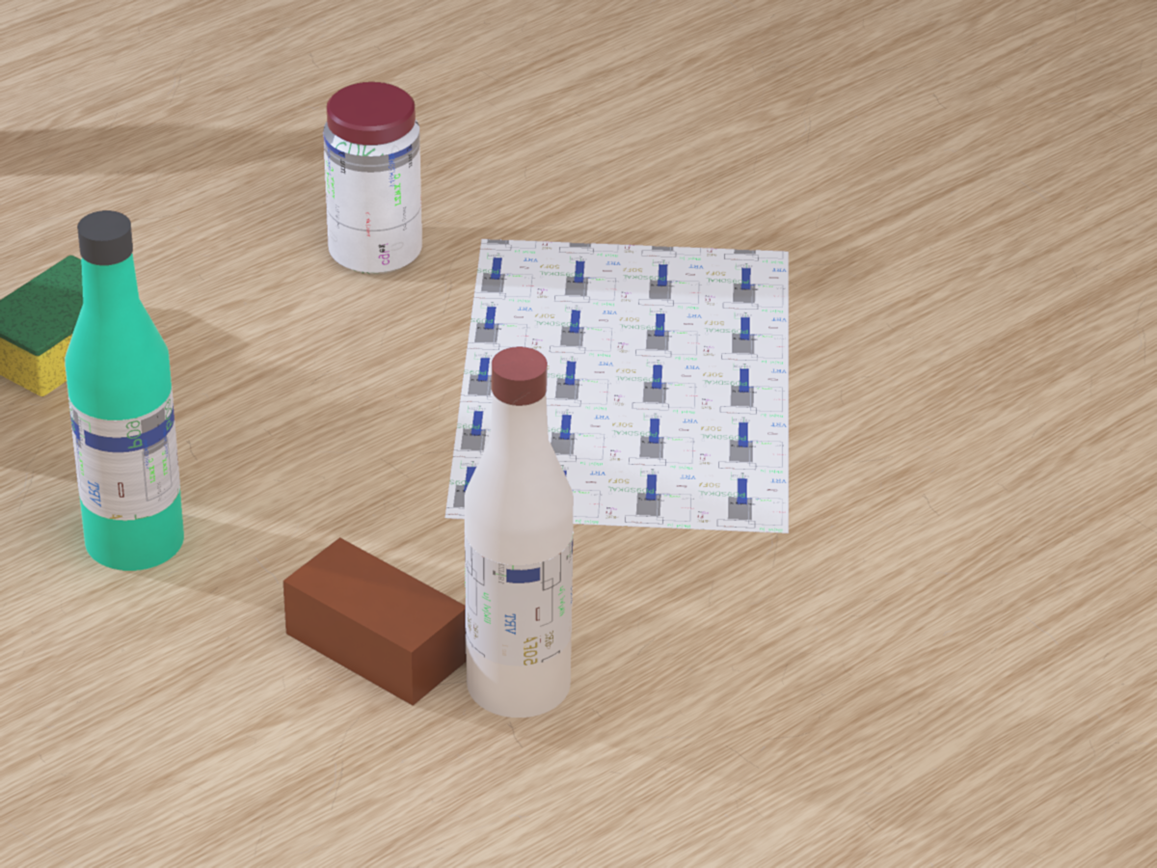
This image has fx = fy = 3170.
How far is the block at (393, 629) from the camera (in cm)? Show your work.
True span ≈ 11.1 cm
Edge pixels: (293, 573), (459, 667)
Span in pixels = sqrt((459 - 293)^2 + (667 - 573)^2) = 191 px
Distance from the camera = focal length * true span / span in pixels = 3170 * 11.1 / 191 = 184.2 cm
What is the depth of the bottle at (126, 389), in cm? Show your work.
True span ≈ 5.9 cm
Edge pixels: (69, 395), (171, 385)
Span in pixels = sqrt((171 - 69)^2 + (395 - 385)^2) = 102 px
Distance from the camera = focal length * true span / span in pixels = 3170 * 5.9 / 102 = 183.4 cm
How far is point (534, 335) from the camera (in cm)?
209.0
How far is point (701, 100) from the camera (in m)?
2.316
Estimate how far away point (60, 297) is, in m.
2.050
